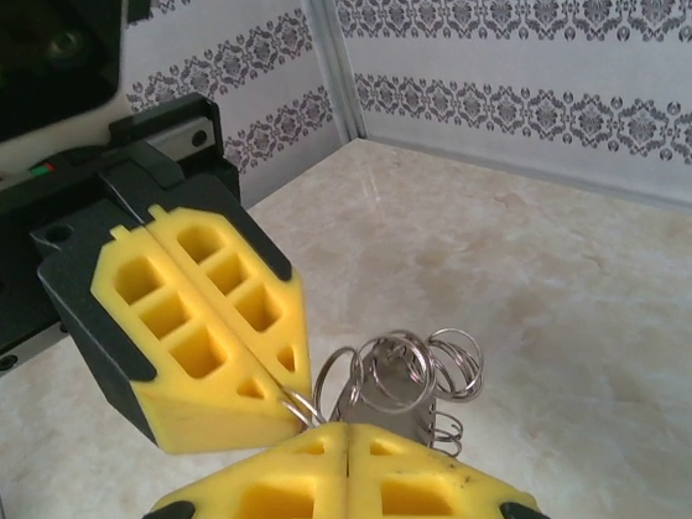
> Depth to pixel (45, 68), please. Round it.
11 cm.
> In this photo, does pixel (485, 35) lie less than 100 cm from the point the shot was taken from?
Yes.
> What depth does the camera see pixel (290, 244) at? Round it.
70 cm.
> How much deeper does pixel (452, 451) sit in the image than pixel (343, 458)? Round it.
32 cm.
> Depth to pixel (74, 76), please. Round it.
11 cm.
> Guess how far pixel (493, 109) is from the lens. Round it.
70 cm.
